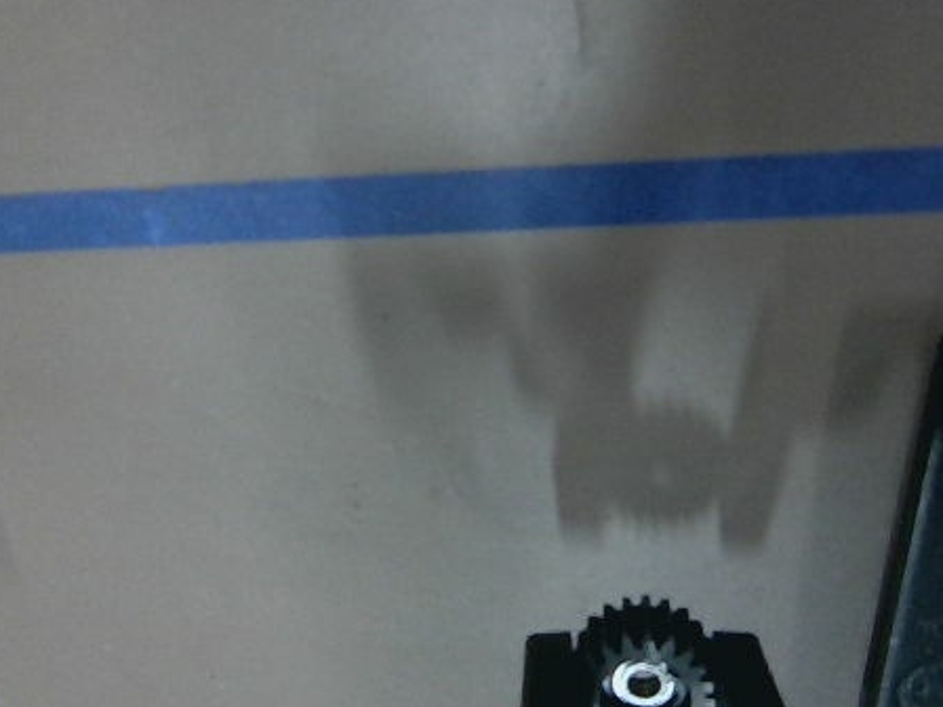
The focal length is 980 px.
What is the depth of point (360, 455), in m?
0.172
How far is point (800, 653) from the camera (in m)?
0.183
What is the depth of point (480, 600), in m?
0.185
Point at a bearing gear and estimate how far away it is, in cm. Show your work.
Location: (640, 649)
Opposite edges: (592, 680), (706, 671)
Apparent size = sqrt((706 - 592)^2 + (680 - 671)^2) = 114 px
Actual size: about 1.6 cm
Depth = focal length * actual size / apparent size = 980 * 1.6 / 114 = 13.8 cm
